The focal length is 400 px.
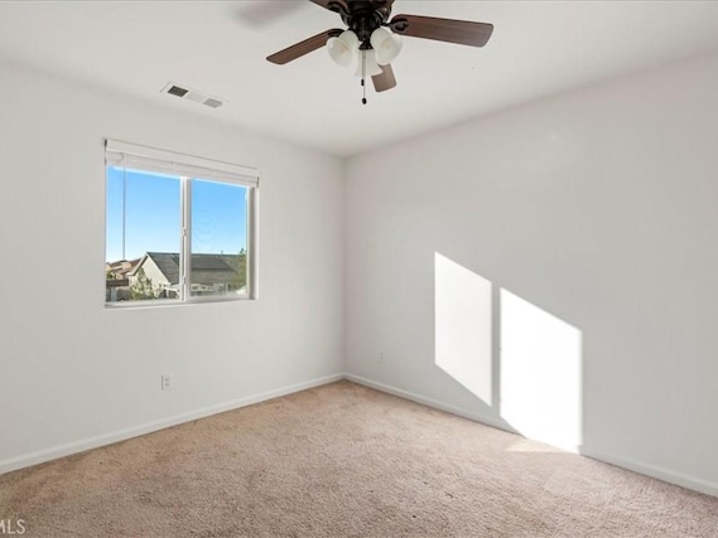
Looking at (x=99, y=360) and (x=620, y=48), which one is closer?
(x=620, y=48)

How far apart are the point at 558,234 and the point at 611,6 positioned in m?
1.36

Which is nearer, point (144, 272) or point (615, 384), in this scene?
point (615, 384)

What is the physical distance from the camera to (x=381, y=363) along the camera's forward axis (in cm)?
401

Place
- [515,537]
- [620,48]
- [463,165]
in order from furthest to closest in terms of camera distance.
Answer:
[463,165]
[620,48]
[515,537]

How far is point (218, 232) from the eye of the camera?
11.4 feet

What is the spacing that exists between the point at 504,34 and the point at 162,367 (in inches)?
124

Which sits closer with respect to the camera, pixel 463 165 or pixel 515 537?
pixel 515 537

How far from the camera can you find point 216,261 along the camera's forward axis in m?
3.48

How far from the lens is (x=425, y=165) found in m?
3.61

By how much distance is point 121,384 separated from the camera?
2.82m

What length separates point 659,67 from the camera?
2.41 m

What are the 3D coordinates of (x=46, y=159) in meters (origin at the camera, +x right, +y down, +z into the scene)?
(-1.99, -0.70, 2.49)

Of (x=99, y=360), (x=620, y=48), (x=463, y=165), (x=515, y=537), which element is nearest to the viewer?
(x=515, y=537)

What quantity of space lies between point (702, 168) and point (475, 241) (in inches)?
56.2

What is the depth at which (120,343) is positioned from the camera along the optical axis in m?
2.82

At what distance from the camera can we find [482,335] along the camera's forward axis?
3.21 metres

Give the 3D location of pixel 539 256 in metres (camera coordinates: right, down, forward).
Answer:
(1.29, -0.09, 2.89)

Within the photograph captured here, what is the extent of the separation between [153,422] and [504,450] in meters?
2.55

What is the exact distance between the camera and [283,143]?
151 inches

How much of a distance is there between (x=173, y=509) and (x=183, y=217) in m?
2.13

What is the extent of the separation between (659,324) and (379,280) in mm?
2276

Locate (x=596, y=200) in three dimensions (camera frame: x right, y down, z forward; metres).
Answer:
(1.54, -0.44, 2.63)
